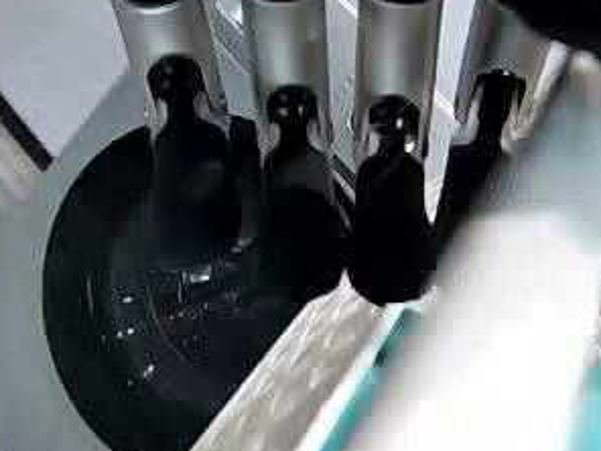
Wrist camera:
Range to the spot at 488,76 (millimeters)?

112 millimeters

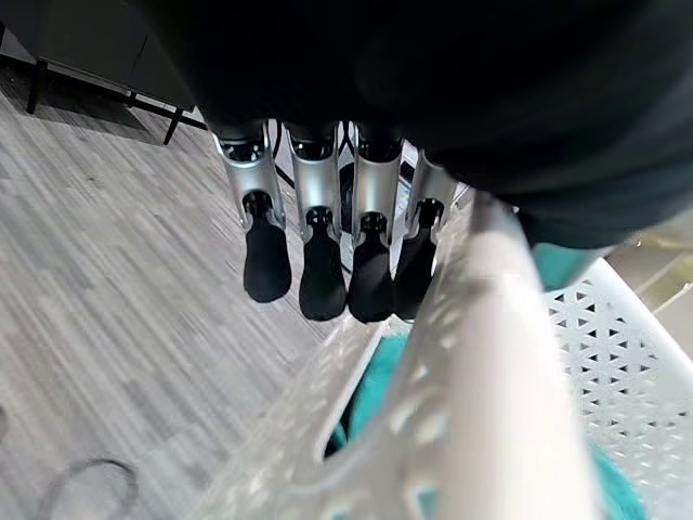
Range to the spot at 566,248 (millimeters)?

79 millimeters

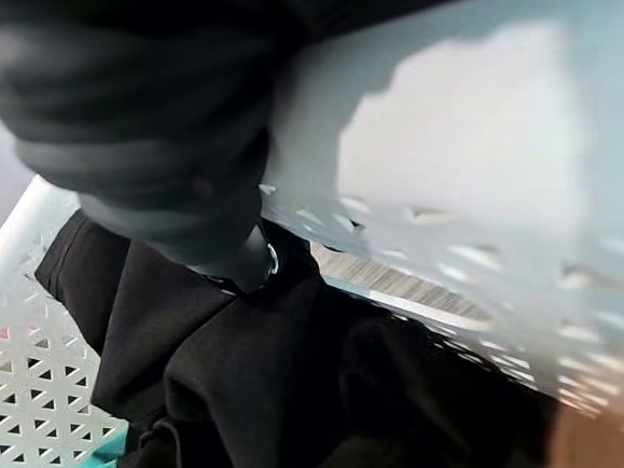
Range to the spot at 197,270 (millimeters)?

77 millimeters

